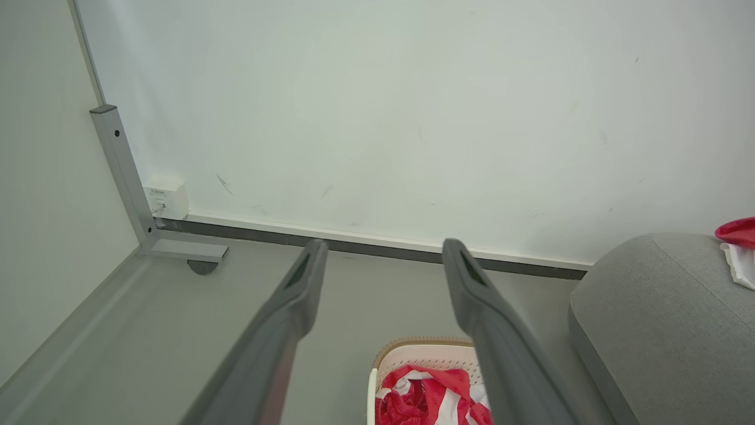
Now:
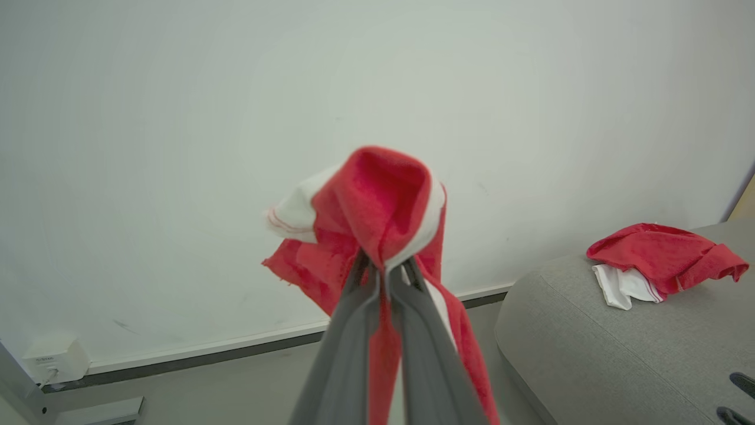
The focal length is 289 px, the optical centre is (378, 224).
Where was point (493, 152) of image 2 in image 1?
[633, 98]
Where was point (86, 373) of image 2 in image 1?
[184, 218]
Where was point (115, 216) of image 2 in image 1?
[242, 72]
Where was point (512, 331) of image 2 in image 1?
[595, 294]
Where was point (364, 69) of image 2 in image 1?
out of view
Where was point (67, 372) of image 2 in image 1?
[171, 210]
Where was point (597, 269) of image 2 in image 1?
[728, 246]
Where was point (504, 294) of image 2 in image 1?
[584, 272]
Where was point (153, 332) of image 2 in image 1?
[245, 198]
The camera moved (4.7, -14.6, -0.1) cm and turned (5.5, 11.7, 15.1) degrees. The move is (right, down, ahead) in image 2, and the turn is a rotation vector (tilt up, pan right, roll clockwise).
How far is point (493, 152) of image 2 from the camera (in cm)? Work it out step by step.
Match in image 1: (633, 98)
Lens distortion: too large to triangulate
Depth ≈ 72.0 cm
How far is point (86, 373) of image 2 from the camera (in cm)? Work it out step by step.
Match in image 1: (184, 218)
Lens distortion: too large to triangulate
Depth ≈ 63.1 cm
